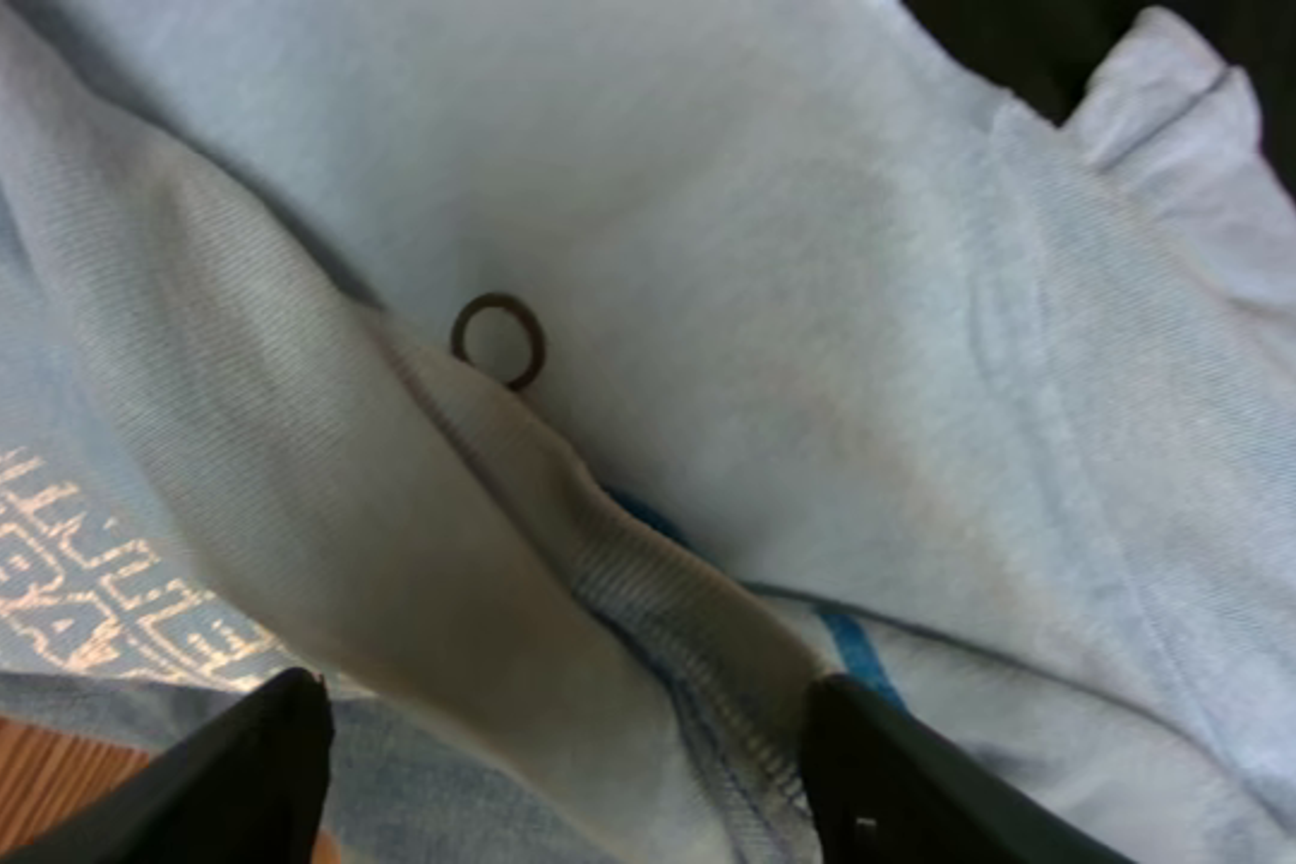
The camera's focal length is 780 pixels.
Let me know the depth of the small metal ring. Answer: I'd estimate 4.5 in.
